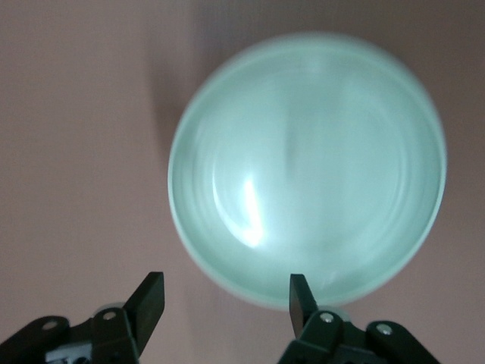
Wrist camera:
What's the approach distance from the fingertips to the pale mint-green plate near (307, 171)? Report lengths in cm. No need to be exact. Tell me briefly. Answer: 8cm or so.
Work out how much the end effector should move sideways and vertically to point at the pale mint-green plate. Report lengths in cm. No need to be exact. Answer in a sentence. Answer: That's 6cm right and 7cm up.
